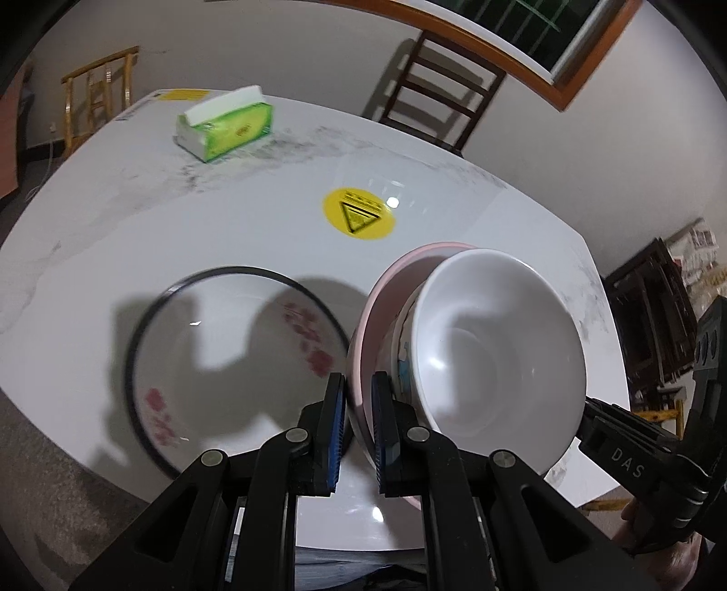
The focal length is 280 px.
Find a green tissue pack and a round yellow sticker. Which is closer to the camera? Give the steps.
Green tissue pack: pixel (231, 120), depth ~ 30.1 cm
Round yellow sticker: pixel (354, 212), depth ~ 35.4 cm
Comparison: 30.1 < 35.4
Answer: green tissue pack
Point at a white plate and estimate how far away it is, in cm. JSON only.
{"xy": [228, 358], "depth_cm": 21.5}
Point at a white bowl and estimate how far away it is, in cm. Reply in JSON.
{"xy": [498, 364], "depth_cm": 16.6}
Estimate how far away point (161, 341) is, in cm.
18.0
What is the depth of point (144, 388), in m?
0.16
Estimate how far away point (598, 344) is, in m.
0.43
